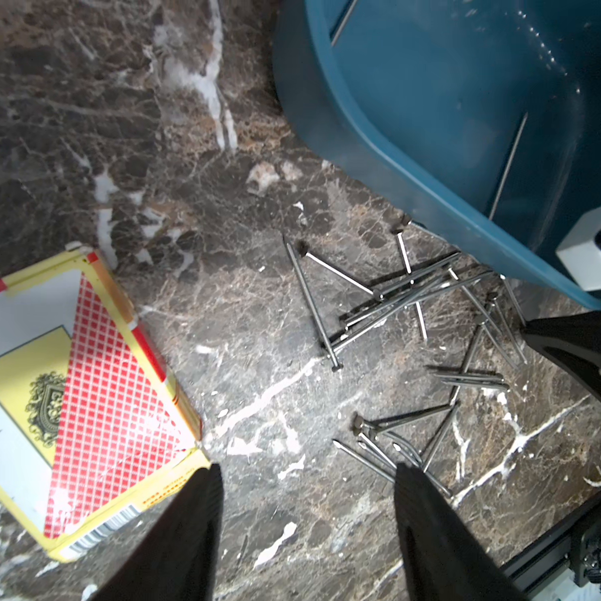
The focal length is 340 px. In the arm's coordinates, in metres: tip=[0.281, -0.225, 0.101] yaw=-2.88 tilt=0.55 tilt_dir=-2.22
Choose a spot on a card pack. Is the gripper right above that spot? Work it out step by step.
Card pack: at (46, 395)
Going straight down, the gripper lands at: (237, 375)
Offset right in the picture ≈ -0.074 m
Offset up in the picture ≈ 0.011 m (measured parallel to the ground, though from here the point appears below the landing spot)
Picture right, in the arm's axes = (cos(yaw), sin(yaw)) = (cos(-2.88), sin(-2.88)) = (-0.966, -0.259)
Picture up, in the arm's axes = (-sin(yaw), cos(yaw)) = (0.259, -0.966)
Move = offset right · picture right + offset up · picture up = -0.074 · (-0.966, -0.259) + 0.011 · (0.259, -0.966) = (0.074, 0.009) m
Target = tip + move = (0.281, -0.225) + (0.074, 0.009) = (0.355, -0.216) m
Distance to move = √(0.074² + 0.009²) = 0.075 m
Lined up (within 0.02 m)? 0.075 ≥ 0.02, so no
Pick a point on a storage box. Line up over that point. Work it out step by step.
Storage box: at (463, 78)
Going straight down, the gripper lands at: (237, 375)
Offset right in the picture ≈ 0.137 m
Offset up in the picture ≈ 0.152 m
Picture right, in the arm's axes = (cos(yaw), sin(yaw)) = (cos(-2.88), sin(-2.88)) = (-0.966, -0.259)
Picture up, in the arm's axes = (-sin(yaw), cos(yaw)) = (0.259, -0.966)
Move = offset right · picture right + offset up · picture up = 0.137 · (-0.966, -0.259) + 0.152 · (0.259, -0.966) = (-0.093, -0.182) m
Target = tip + move = (0.281, -0.225) + (-0.093, -0.182) = (0.188, -0.407) m
Distance to move = √((-0.093)² + (-0.182)²) = 0.204 m
Lined up already (within 0.02 m)? 0.204 ≥ 0.02, so no
